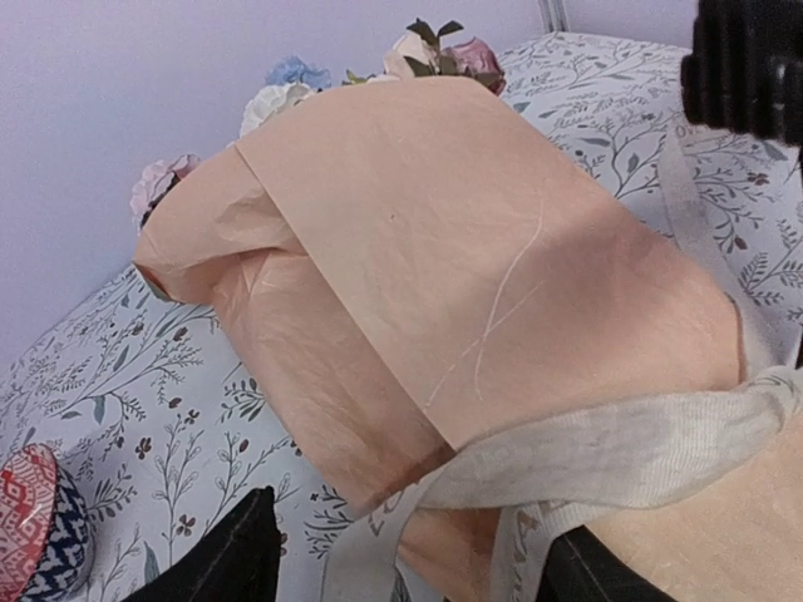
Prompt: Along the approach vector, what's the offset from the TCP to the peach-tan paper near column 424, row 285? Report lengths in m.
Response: 0.086 m

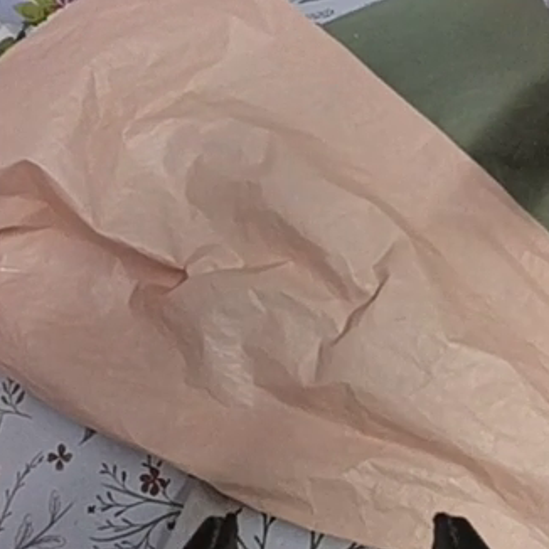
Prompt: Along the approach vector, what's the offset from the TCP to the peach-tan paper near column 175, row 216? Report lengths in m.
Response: 0.157 m

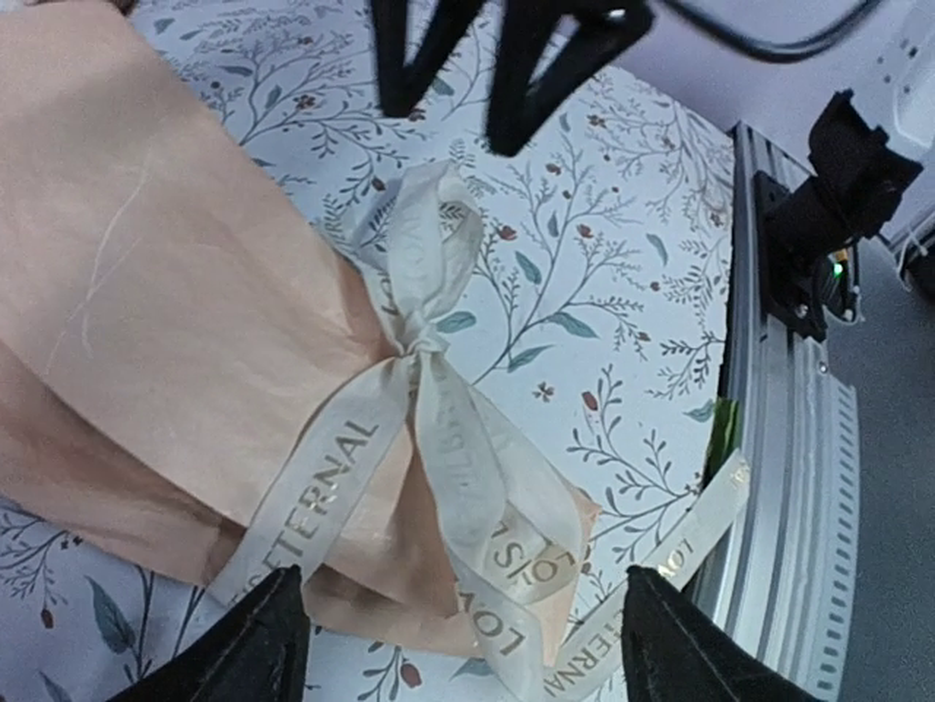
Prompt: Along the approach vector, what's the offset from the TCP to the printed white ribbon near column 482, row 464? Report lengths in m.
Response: 0.067 m

